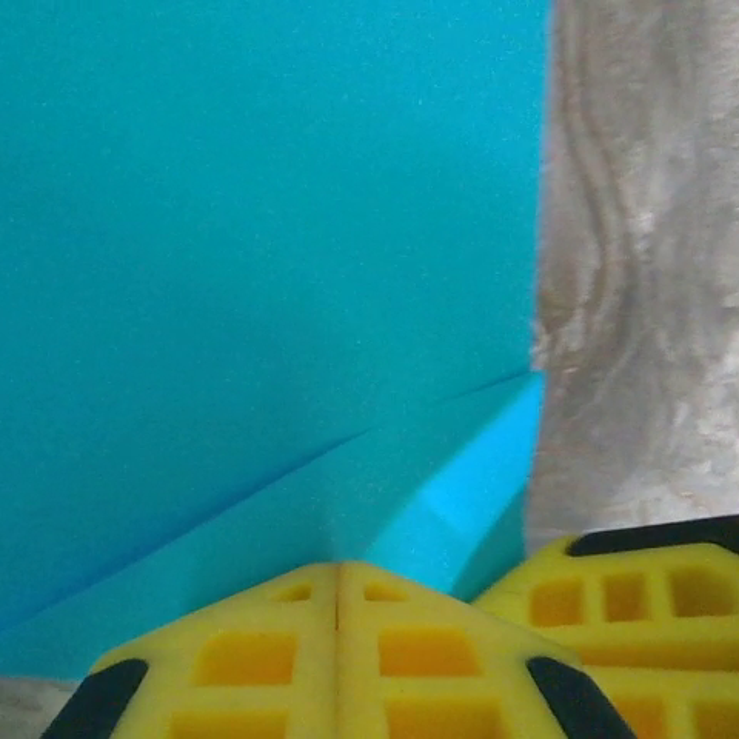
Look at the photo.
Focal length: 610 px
In the end effector frame, the vertical misalignment between the approach axis and the blue paper at (157, 253) is 2.2 inches up.
Looking through the camera, the blue paper at (157, 253) is about 2.6 inches away.
In this image, the blue paper at (157, 253) sits on the gripper's left.
